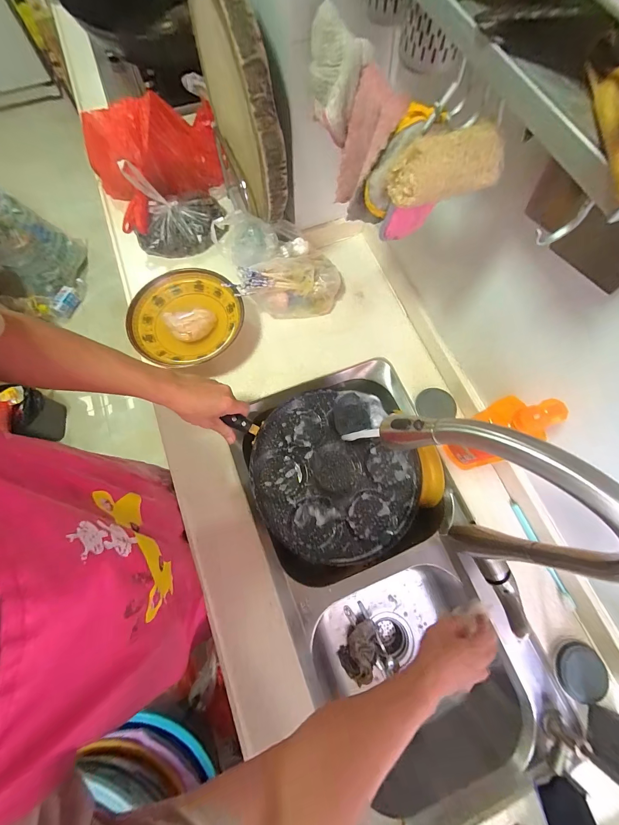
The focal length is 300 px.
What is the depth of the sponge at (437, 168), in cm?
29.5
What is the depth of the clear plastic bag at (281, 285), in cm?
68.0
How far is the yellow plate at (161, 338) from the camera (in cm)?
64.5
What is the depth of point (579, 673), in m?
0.49
